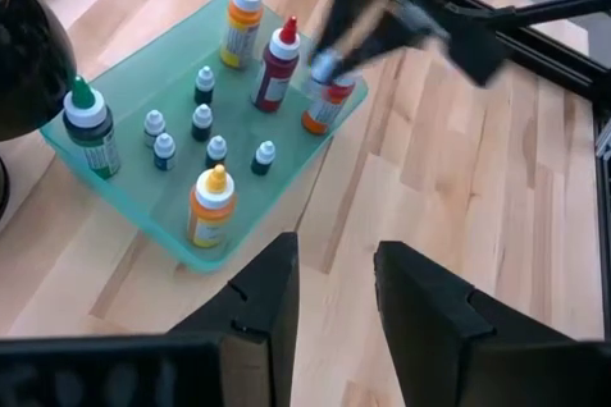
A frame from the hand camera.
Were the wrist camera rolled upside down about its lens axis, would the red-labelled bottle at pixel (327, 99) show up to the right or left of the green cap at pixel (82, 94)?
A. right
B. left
B.
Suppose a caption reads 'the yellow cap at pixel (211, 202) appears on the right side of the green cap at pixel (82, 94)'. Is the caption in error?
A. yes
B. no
B.
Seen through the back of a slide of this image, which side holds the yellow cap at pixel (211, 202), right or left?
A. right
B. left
A.
